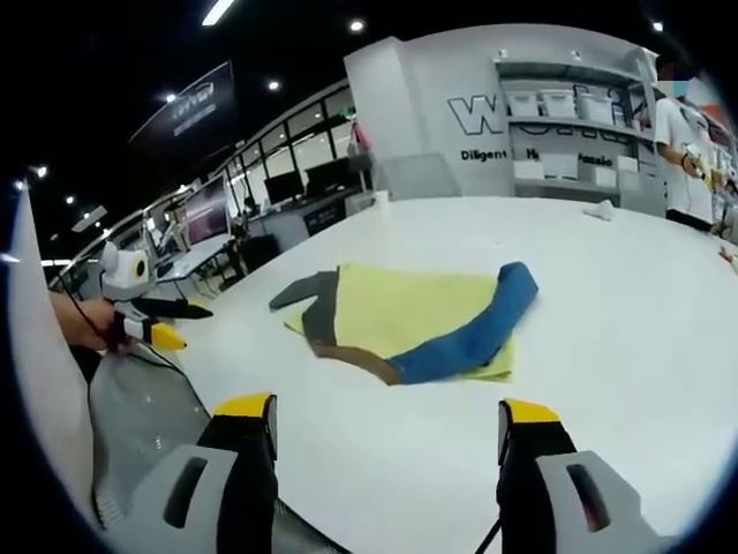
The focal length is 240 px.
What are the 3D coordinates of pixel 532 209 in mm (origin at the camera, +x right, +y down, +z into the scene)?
(539, -286, 735)

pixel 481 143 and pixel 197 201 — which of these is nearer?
pixel 197 201

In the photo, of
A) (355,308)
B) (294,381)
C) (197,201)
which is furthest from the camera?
(197,201)

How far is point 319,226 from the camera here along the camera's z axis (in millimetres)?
2404

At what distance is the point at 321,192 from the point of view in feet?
9.00

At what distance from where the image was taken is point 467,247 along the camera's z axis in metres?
0.54

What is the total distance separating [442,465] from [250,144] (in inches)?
243.24

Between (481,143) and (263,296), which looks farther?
(481,143)

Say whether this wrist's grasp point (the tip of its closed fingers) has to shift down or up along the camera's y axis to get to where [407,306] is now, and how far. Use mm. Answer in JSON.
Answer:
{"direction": "up", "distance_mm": 27}

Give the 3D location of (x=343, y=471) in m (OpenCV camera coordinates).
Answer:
(-0.037, 0.169, 0.178)

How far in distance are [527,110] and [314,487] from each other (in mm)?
2362

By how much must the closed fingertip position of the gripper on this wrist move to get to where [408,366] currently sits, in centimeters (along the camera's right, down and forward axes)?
(1.9, 3.5, 14.6)

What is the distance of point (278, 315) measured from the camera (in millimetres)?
455

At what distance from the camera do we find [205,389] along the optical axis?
0.30m

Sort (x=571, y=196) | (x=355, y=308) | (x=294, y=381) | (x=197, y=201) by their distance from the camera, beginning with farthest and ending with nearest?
(x=571, y=196) → (x=197, y=201) → (x=355, y=308) → (x=294, y=381)

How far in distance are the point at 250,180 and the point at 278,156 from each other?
3.887ft

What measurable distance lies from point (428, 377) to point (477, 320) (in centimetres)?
10.2

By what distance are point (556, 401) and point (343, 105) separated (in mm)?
4237

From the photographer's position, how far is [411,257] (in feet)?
1.81

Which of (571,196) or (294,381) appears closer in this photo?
(294,381)

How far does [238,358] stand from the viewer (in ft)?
1.17

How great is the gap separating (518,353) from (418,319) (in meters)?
0.15

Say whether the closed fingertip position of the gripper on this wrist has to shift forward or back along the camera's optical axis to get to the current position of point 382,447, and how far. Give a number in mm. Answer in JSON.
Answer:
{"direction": "forward", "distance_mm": 69}

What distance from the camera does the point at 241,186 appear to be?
4862mm

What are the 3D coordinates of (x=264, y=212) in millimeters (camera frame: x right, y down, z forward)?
(-1394, -890, 2550)

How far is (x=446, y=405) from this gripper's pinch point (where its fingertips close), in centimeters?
12.6

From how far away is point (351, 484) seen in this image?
0.17m
